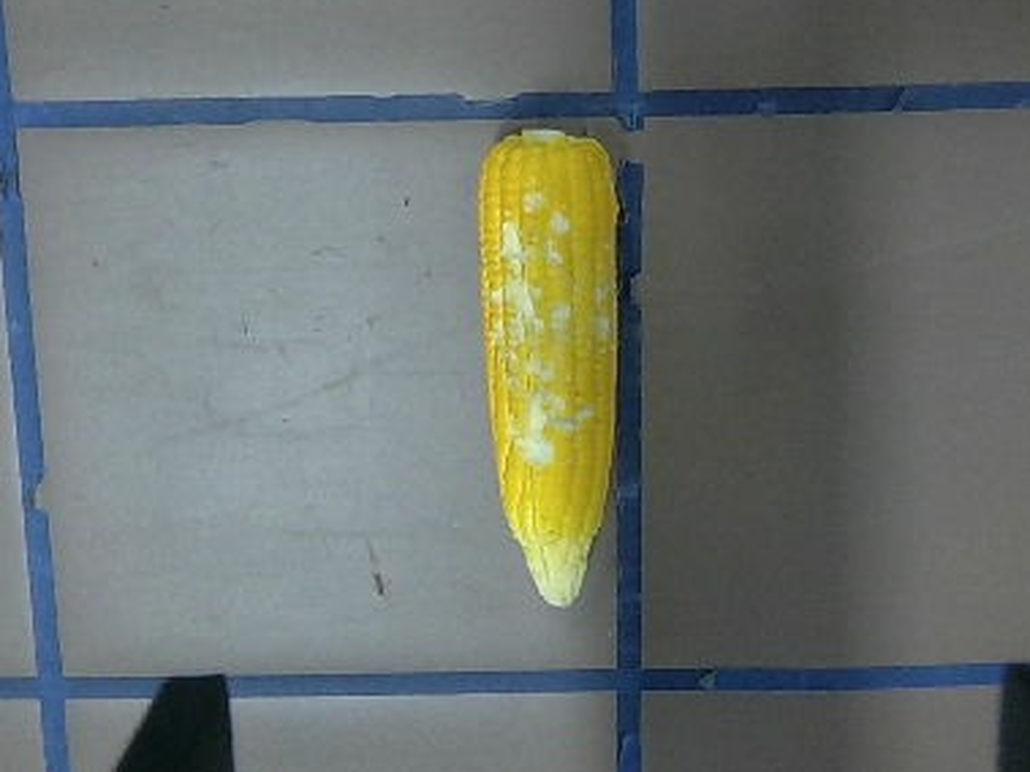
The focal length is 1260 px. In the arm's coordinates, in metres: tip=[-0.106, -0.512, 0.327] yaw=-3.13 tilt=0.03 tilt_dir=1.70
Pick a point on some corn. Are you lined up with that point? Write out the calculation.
Corn: at (544, 202)
Going straight down, the gripper lands at: (546, 302)
Offset right in the picture: about 0.000 m
Offset up in the picture: about 0.035 m
Picture right, in the arm's axes = (cos(yaw), sin(yaw)) = (cos(-3.13), sin(-3.13)) = (-1.000, -0.012)
Picture up, in the arm's axes = (-sin(yaw), cos(yaw)) = (0.012, -1.000)
Move = offset right * picture right + offset up * picture up = 0.000 * (-1.000, -0.012) + 0.035 * (0.012, -1.000) = (0.000, -0.035) m
Target = tip + move = (-0.106, -0.512) + (0.000, -0.035) = (-0.106, -0.547) m
Length of the move = sqrt(0.000^2 + (-0.035)^2) = 0.035 m
Lined up (within 0.02 m)? 0.035 >= 0.02, so no
